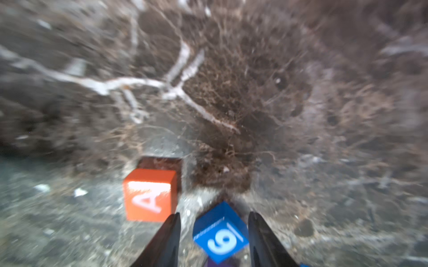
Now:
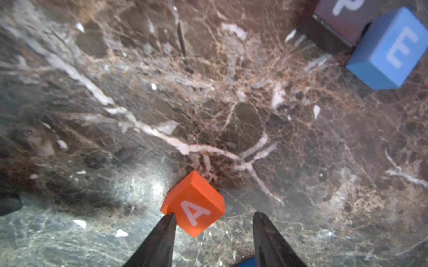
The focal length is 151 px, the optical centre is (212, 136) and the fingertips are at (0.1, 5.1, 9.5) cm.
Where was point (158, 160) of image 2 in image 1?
[82, 107]
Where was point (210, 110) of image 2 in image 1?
[111, 32]
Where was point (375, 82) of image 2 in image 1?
out of view
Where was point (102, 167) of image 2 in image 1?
[35, 127]
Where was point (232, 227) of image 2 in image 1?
[187, 170]
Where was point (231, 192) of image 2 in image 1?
[170, 128]
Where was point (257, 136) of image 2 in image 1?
[175, 49]
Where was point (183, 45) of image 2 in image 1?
out of view
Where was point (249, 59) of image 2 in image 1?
out of view
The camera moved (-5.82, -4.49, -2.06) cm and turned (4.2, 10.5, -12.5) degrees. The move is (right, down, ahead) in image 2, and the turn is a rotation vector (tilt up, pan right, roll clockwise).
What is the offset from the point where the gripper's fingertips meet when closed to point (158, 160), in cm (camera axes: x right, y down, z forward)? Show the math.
Same point in image 1: (82, 107)
Lens distortion: small
Corrected for the turn = (82, 107) rotated by (-4.2, -10.5, 12.5) degrees = (39, 78)
Disparity in x = 39 - 158 = -119 px
Pixels from centre = 39 - 212 = -173 px
Depth = (focal length * move right - pixels from centre * move ahead) / disparity = (151 * (-5.82) - (-173) * (-2.06)) / (-119) = (-878.82 - 356.38) / (-119) = -1235.2 / (-119) = 10.4 cm
Right of the camera ~ -3.7 cm
Down from the camera ~ 1.5 cm
From the fingertips = (right, down, depth) - fingertips = (-3.7, 1.5, 10.4) - (0.1, 5.1, 9.5) = (-3.8, -3.6, 0.9) cm
Is that point where the fingertips would close? no
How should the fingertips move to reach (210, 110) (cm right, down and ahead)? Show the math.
Same point in image 1: (111, 32)
Lens distortion: small
Corrected for the turn = (111, 32) rotated by (-4.2, -10.5, 12.5) degrees = (100, 11)
Disparity in x = 100 - 210 = -110 px
Pixels from centre = 100 - 212 = -112 px
Depth = (focal length * move right - pixels from centre * move ahead) / disparity = (151 * (-5.82) - (-112) * (-2.06)) / (-110) = (-878.82 - 230.72) / (-110) = -1109.54 / (-110) = 10.1 cm
Right of the camera = (x - centre x) * depth / focal length = (210 - 212) * 10.1 / 151 = -0.1 cm
Down from the camera = (y - centre y) * depth / focal length = (110 - 136) * 10.1 / 151 = -1.7 cm
From the fingertips = (right, down, depth) - fingertips = (-0.1, -1.7, 10.1) - (0.1, 5.1, 9.5) = (-0.2, -6.8, 0.6) cm
Is that point where the fingertips would close? no
